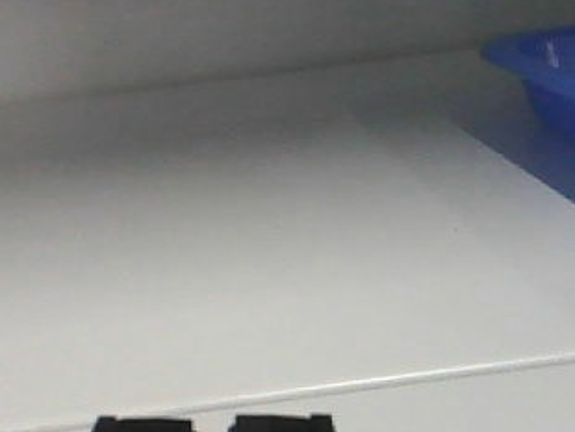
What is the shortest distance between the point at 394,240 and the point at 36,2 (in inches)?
12.11

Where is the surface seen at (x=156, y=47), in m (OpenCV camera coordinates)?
(-0.075, -0.097, 0.524)

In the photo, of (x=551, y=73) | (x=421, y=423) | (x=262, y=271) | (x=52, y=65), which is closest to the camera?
(x=421, y=423)

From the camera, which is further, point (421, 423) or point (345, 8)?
point (345, 8)

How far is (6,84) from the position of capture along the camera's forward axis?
517mm

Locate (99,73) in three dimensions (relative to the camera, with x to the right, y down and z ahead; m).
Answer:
(-0.108, -0.082, 0.523)

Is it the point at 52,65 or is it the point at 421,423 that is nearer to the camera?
the point at 421,423

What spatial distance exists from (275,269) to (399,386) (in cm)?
7.4

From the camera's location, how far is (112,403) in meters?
0.207

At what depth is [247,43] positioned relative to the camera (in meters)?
0.532

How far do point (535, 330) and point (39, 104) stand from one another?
14.17 inches

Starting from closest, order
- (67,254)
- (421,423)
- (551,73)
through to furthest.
(421,423)
(67,254)
(551,73)

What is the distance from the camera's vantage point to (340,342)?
22.6cm

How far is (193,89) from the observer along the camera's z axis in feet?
1.672

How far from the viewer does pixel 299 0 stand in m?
0.529

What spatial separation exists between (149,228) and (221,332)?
0.282 feet

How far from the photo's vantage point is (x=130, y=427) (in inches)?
4.38

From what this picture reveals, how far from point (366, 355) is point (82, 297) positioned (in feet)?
0.295

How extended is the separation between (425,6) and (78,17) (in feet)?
0.653

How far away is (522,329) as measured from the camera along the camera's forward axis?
0.737ft

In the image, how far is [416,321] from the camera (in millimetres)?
232

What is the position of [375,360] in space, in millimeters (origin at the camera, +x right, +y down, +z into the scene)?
(21, 34, 216)

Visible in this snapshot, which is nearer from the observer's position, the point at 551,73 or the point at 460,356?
the point at 460,356
